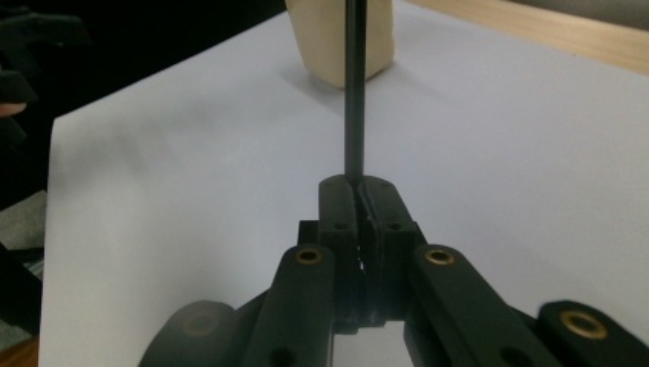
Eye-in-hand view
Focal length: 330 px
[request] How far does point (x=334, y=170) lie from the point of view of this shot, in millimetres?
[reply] From where the picture was taken, point (x=334, y=170) is about 279 mm away.
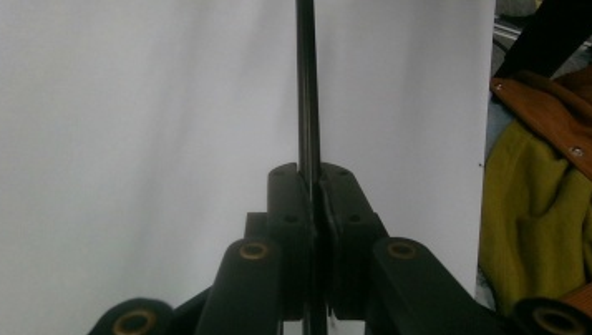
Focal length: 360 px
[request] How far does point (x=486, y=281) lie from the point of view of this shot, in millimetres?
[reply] From where the picture was taken, point (x=486, y=281) is about 266 mm away.
